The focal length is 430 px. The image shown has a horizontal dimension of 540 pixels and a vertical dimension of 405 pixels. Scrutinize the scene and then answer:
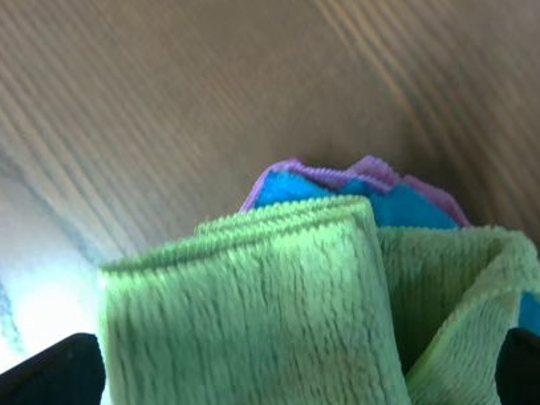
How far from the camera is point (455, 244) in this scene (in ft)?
0.49

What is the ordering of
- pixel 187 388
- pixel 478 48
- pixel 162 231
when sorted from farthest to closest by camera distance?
pixel 478 48
pixel 162 231
pixel 187 388

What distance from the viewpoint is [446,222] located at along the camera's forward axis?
165 millimetres

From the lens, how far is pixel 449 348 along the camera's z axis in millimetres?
130

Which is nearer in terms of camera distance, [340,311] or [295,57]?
[340,311]

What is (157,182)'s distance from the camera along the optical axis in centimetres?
23.8

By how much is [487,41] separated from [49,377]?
11.71 inches

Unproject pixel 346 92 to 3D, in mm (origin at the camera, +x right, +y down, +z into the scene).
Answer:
(46, -66, 256)

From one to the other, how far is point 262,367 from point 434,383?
5.6 cm

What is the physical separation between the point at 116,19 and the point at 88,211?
0.11 metres

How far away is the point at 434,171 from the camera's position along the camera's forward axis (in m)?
0.26

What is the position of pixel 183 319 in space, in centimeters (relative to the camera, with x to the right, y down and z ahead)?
(-2.3, 3.1, 11.7)

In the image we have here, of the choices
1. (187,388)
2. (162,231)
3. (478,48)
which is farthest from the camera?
(478,48)

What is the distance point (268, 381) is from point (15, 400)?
0.07 metres

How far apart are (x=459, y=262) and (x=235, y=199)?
130 millimetres

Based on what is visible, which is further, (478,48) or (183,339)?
(478,48)

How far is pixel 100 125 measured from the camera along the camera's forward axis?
0.24 meters

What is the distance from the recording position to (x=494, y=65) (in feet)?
0.89

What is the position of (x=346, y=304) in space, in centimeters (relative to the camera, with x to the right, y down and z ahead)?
(2.2, 2.9, 12.0)

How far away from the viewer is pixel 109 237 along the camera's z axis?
23.3cm

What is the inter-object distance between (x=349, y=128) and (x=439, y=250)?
0.12 m

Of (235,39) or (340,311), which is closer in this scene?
(340,311)

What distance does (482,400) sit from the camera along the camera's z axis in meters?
0.13
